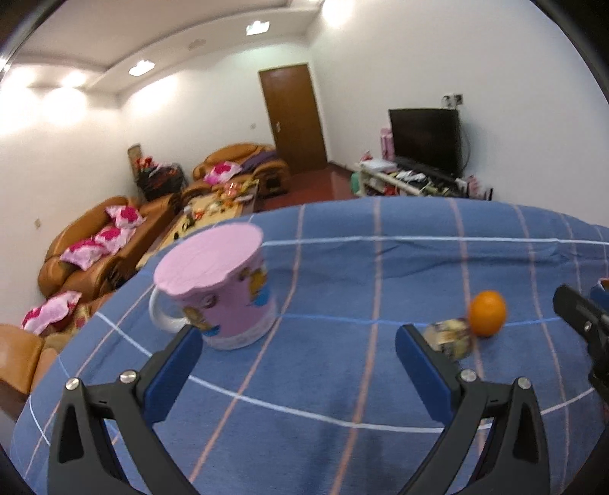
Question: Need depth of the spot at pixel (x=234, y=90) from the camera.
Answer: approx. 315 centimetres

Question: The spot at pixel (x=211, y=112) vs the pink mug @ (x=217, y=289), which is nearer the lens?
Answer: the pink mug @ (x=217, y=289)

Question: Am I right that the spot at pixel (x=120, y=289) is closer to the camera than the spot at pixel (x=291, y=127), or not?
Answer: yes

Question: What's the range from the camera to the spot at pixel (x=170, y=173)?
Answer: approx. 319 centimetres

